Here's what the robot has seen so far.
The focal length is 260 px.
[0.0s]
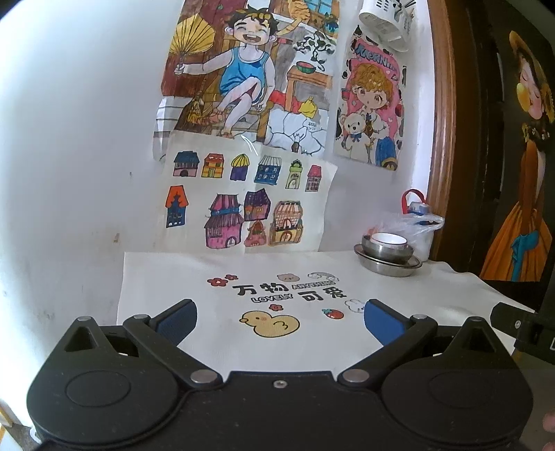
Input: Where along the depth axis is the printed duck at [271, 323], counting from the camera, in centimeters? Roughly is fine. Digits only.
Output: 31
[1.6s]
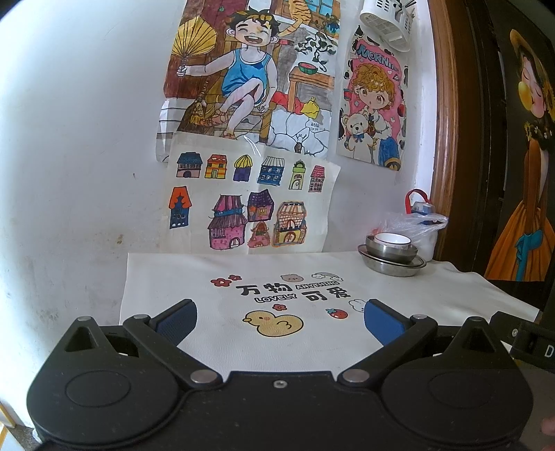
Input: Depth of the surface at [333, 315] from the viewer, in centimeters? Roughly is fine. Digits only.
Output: 34
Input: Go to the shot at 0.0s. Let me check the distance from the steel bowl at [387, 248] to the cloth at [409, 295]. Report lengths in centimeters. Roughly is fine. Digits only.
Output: 13
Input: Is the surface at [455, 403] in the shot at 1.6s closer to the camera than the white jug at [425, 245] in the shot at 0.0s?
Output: yes
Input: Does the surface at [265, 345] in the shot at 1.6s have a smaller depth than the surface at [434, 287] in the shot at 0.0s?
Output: yes
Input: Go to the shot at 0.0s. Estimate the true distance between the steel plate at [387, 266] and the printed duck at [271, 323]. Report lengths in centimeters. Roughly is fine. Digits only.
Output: 31
